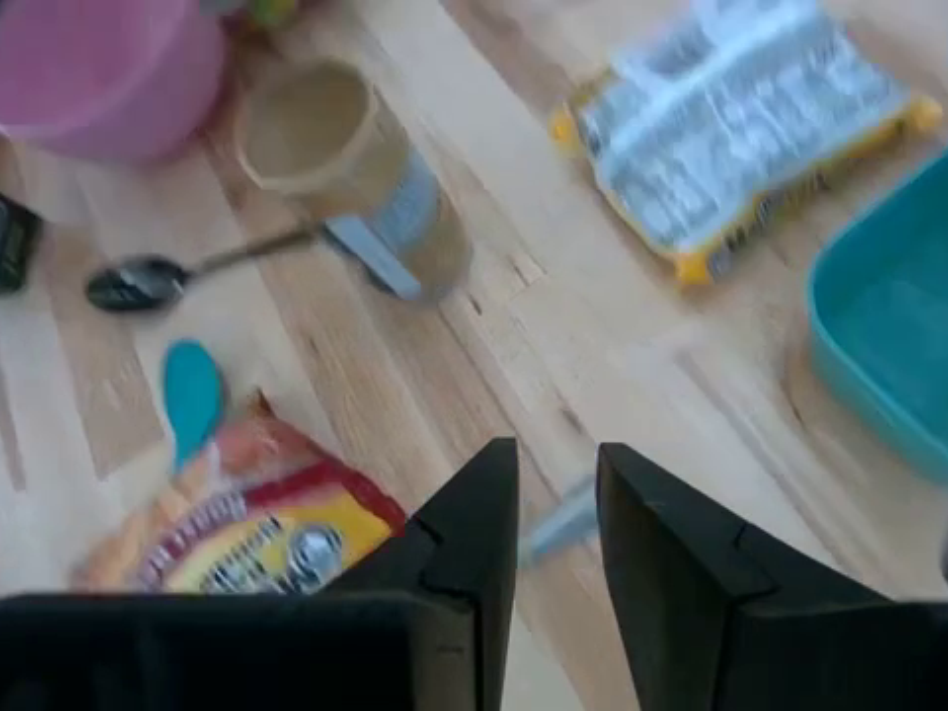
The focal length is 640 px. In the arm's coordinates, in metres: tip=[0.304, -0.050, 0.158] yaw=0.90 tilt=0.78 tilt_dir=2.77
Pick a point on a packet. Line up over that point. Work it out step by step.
Packet: pixel (743, 107)
Going straight down, the gripper lands at: (643, 552)
Gap right in the picture: about 0.058 m
Gap up in the picture: about 0.170 m
Picture right, in the arm's axes = (cos(yaw), sin(yaw)) = (cos(0.90), sin(0.90)) = (0.622, 0.783)
Picture up, in the arm's axes = (-sin(yaw), cos(yaw)) = (-0.783, 0.622)
Move = gap right * picture right + gap up * picture up = 0.058 * (0.622, 0.783) + 0.170 * (-0.783, 0.622) = (-0.097, 0.151) m
Goal = tip + move = (0.304, -0.050) + (-0.097, 0.151) = (0.207, 0.101) m
Length of the move = sqrt((-0.097)^2 + 0.151^2) = 0.179 m
Already lined up (within 0.02 m)? 0.179 >= 0.02, so no
